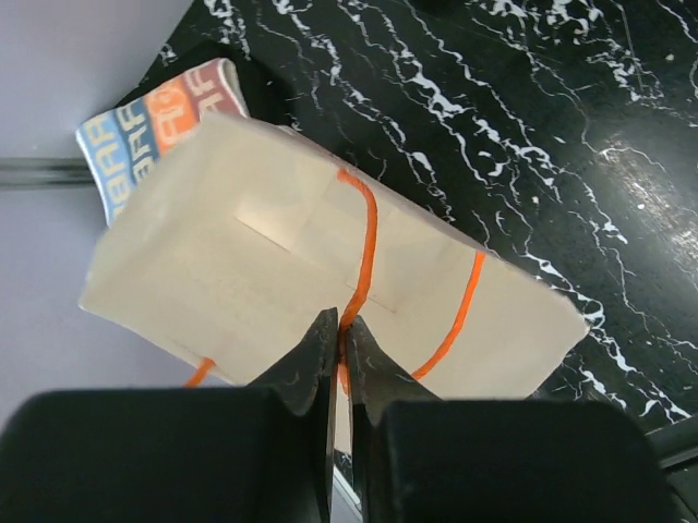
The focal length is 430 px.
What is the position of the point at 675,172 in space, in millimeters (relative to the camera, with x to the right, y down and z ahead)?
(289, -83, 374)

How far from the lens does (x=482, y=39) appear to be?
1.345ft

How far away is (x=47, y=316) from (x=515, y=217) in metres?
0.53

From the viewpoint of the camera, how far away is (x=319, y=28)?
18.48 inches

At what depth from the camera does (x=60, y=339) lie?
483mm

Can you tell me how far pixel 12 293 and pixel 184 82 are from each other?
1.021 feet

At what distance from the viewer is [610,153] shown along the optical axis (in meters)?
0.39

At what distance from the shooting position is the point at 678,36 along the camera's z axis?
0.35m

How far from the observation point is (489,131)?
0.42 m

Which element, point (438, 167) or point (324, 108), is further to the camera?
point (324, 108)

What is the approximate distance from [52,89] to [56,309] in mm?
263

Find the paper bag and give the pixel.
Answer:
[218,272]

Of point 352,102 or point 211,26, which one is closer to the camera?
point 352,102

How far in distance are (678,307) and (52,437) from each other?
0.49 m

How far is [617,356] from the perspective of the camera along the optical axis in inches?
16.61

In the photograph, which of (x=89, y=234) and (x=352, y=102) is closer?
(x=352, y=102)

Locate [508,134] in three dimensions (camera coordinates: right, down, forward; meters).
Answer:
(0.156, -0.130, 0.419)

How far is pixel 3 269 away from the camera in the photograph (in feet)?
1.58
